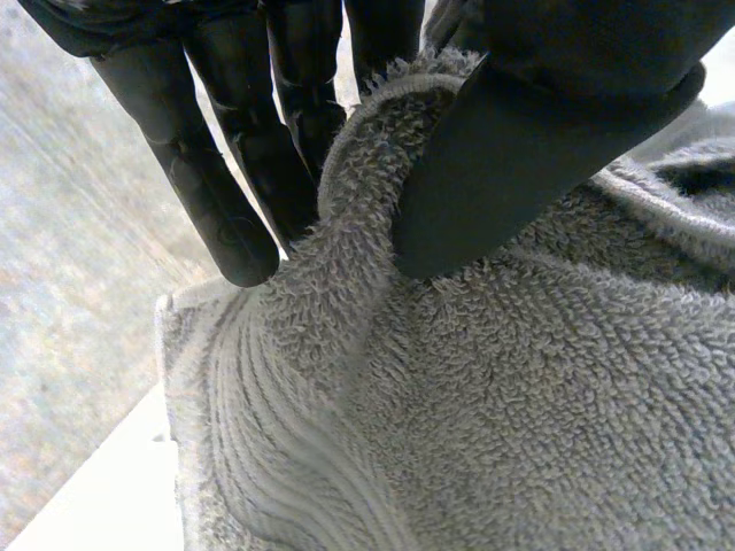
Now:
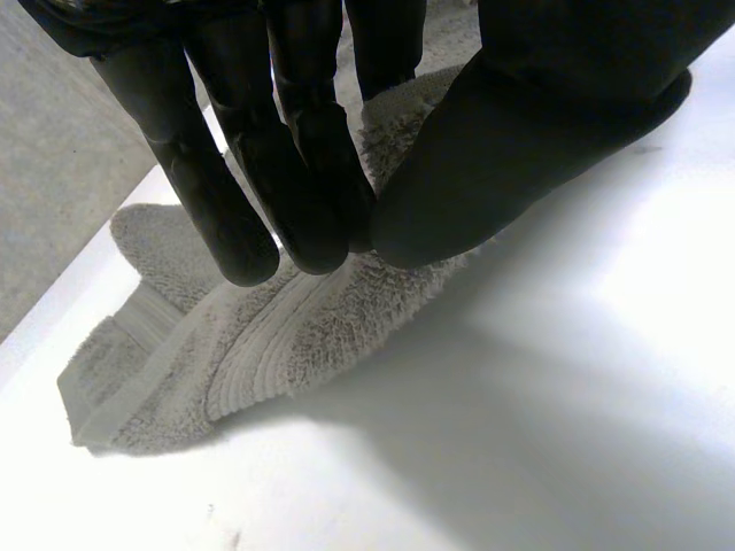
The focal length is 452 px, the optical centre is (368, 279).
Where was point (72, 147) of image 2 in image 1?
[134, 309]
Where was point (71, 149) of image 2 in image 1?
[133, 311]
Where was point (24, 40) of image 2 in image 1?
[109, 210]
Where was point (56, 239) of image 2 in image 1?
[102, 407]
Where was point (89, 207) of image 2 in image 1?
[140, 370]
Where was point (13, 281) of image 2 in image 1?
[48, 458]
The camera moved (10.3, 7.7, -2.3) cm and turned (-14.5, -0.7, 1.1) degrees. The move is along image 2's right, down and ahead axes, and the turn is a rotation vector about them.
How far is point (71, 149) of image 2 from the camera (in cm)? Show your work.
In image 1: (133, 311)
Lens distortion: small
Without the rotation = (133, 311) rotated by (14.5, 0.7, -1.1) degrees = (137, 200)
Shift in x = 137 - 71 = 66 px
Pixels from centre = 137 - 368 = -231 px
Depth = (focal length * move right - pixels from centre * move ahead) / shift = (452 * 10.3 - (-231) * (-2.3)) / 66 = (4655.6 - 531.3) / 66 = 4124.3 / 66 = 62.5 cm
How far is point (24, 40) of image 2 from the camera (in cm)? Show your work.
In image 1: (109, 210)
Lens distortion: small
Without the rotation = (109, 210) rotated by (14.5, 0.7, -1.1) degrees = (95, 92)
Shift in x = 95 - 24 = 71 px
Pixels from centre = 95 - 368 = -273 px
Depth = (focal length * move right - pixels from centre * move ahead) / shift = (452 * 10.3 - (-273) * (-2.3)) / 71 = (4655.6 - 627.9) / 71 = 4027.7 / 71 = 56.7 cm
